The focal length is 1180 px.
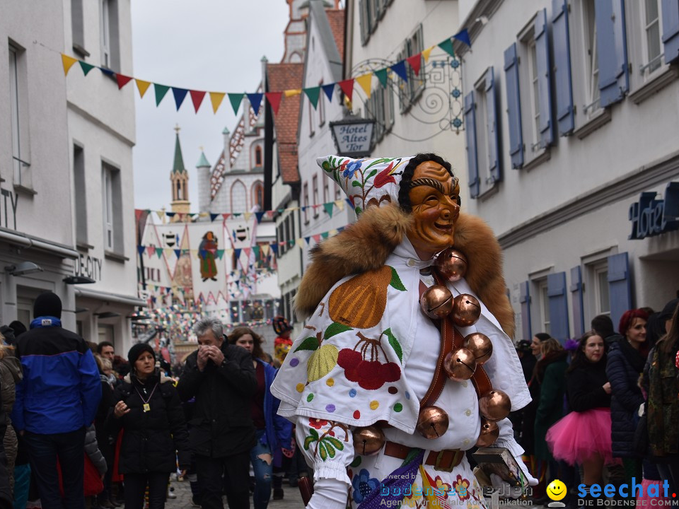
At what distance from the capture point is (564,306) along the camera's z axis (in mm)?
14377

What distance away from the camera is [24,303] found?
1592 centimetres

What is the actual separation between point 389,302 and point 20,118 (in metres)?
12.0

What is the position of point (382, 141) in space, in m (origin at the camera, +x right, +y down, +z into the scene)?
(1.03, -2.70, 28.01)

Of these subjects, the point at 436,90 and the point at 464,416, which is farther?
the point at 436,90

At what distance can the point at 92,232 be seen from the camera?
19.5 metres

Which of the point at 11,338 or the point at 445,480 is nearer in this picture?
the point at 445,480

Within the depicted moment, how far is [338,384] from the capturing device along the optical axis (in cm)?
432

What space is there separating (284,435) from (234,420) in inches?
59.2

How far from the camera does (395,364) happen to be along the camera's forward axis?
434 centimetres

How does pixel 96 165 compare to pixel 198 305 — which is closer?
pixel 96 165

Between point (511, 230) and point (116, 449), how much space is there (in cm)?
805

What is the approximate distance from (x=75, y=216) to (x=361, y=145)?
4754 millimetres

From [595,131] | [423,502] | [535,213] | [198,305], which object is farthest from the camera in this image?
[198,305]

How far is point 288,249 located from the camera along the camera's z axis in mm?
47827

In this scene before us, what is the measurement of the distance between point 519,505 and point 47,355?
487 centimetres

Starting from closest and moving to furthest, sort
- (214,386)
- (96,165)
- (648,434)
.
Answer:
1. (648,434)
2. (214,386)
3. (96,165)

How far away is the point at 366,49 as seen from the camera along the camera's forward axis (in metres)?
29.6

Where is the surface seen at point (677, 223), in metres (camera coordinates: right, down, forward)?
(3.01, -0.28, 10.54)

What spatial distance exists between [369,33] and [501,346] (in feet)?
81.1

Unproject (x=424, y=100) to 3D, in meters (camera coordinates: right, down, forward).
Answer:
(1.60, -2.93, 22.36)

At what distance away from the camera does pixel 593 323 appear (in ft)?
34.4

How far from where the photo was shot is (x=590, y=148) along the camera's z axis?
13.1 meters
